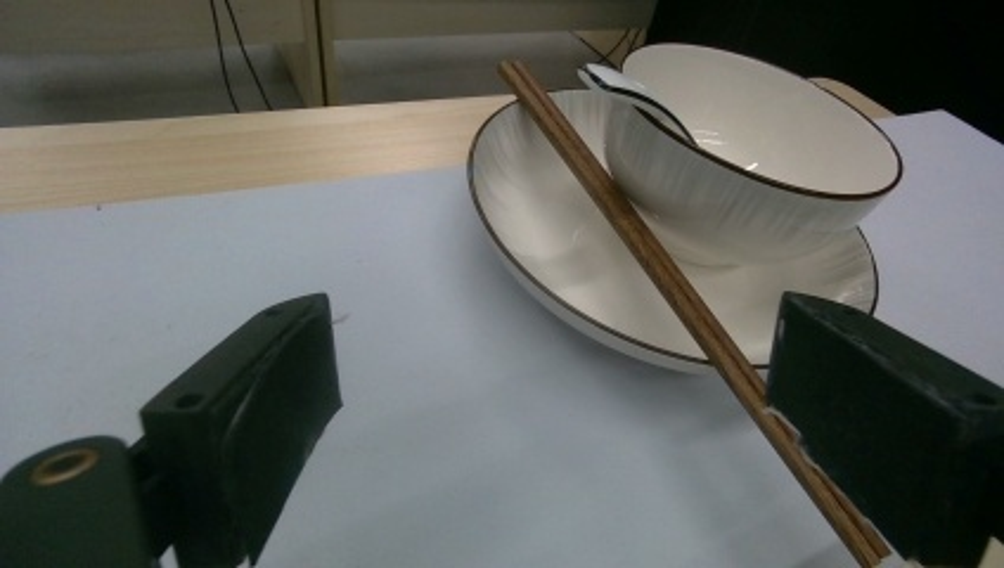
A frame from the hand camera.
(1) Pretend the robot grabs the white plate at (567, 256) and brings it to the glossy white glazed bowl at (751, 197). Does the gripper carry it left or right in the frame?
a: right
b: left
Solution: a
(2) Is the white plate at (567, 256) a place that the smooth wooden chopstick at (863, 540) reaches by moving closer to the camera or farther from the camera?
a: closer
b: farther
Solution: b
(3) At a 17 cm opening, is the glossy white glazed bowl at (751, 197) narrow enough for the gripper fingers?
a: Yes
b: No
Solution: a
